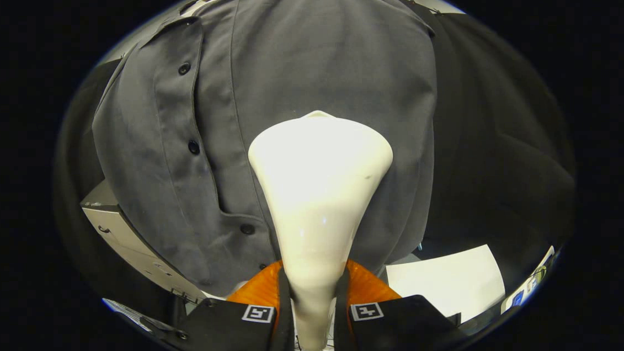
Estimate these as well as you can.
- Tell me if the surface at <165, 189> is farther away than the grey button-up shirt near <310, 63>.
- Yes
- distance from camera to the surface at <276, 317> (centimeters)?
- 5.6 cm
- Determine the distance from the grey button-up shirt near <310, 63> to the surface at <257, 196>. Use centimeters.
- 13.5 cm
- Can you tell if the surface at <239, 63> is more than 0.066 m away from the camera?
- Yes
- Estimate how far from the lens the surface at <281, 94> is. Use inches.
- 4.8 in
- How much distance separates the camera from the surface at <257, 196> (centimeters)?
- 15.9 cm
